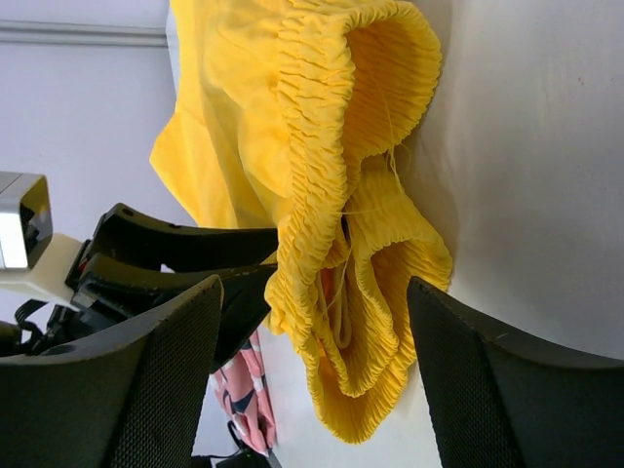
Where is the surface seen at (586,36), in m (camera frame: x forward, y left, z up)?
(0.103, -0.072, 0.051)

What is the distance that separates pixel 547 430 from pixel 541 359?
0.012 metres

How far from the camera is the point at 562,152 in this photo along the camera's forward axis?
11.3 centimetres

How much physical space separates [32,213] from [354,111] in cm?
16.9

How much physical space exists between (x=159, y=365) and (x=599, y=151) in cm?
12.8

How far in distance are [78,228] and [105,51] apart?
1.165 ft

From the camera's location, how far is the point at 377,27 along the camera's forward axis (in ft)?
0.482

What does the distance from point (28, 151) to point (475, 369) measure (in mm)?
867

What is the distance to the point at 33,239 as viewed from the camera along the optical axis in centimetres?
19.9

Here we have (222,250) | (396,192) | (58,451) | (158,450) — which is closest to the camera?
(58,451)

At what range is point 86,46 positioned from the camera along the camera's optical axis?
29.64 inches

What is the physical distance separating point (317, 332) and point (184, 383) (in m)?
0.082

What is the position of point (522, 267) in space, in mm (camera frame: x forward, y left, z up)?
(132, -71, -14)

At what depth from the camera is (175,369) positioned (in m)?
0.102

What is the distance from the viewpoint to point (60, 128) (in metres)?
0.738

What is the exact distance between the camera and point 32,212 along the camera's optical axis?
0.195 meters

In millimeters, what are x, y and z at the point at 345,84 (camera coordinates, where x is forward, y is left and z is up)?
(128, -10, 47)

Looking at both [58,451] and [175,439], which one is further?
[175,439]

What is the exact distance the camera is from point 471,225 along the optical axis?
0.149m

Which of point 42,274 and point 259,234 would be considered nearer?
point 42,274

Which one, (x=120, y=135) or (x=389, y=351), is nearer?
(x=389, y=351)

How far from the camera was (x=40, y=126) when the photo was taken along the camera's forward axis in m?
0.723

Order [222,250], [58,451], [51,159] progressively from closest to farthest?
1. [58,451]
2. [222,250]
3. [51,159]
